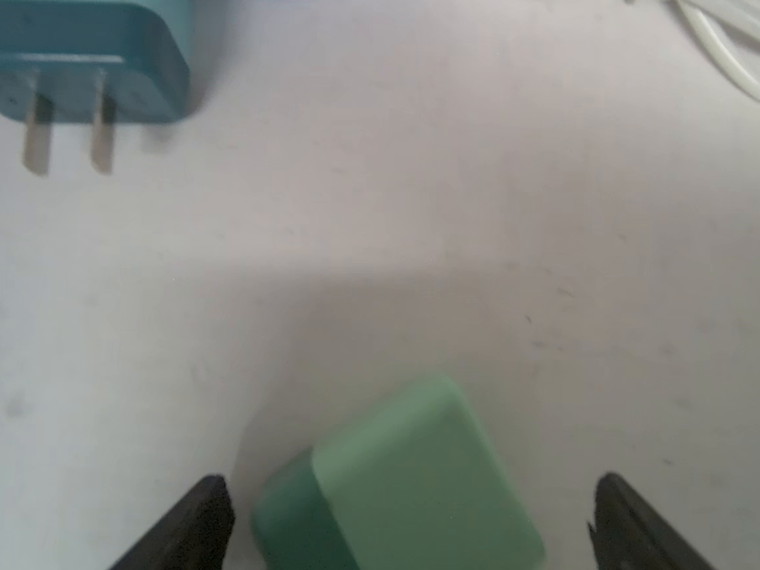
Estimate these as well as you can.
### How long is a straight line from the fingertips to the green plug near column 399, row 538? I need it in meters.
0.011

